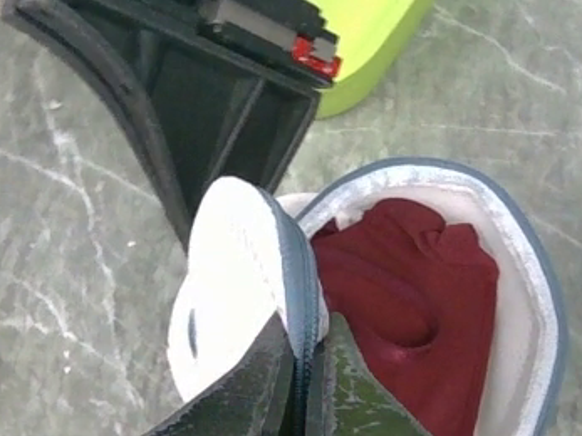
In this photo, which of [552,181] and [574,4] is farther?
[574,4]

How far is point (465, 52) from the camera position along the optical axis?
0.51m

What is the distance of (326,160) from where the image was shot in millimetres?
501

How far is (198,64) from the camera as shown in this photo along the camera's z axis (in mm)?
250

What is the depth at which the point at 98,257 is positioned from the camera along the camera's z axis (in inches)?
20.21

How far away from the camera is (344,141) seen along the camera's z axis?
503mm

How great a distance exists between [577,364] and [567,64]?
0.679 ft

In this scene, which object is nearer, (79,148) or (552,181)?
(552,181)

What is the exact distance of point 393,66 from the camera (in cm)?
51.8

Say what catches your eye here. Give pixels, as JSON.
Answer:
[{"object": "maroon bra", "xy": [416, 295]}]

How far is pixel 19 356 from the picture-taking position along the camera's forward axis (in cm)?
49.9

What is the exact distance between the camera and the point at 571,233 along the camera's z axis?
44.1cm

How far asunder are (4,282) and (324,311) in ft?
1.45

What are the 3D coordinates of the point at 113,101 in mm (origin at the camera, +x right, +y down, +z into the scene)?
(-60, -39, 252)

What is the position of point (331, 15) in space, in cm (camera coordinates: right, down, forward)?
(3.1, -15.0, 54.0)

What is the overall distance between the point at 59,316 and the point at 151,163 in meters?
0.28

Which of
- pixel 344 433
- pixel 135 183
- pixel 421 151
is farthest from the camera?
pixel 135 183
